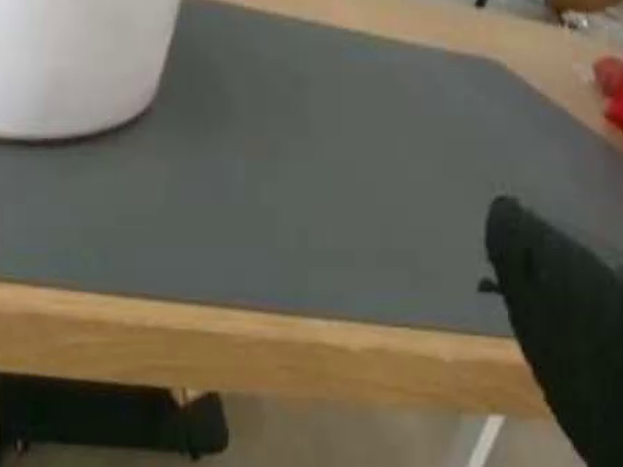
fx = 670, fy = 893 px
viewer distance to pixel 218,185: 13.8 in
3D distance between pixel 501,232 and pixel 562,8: 85.3 in
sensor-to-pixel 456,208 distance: 16.4 in
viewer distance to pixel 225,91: 17.8 in
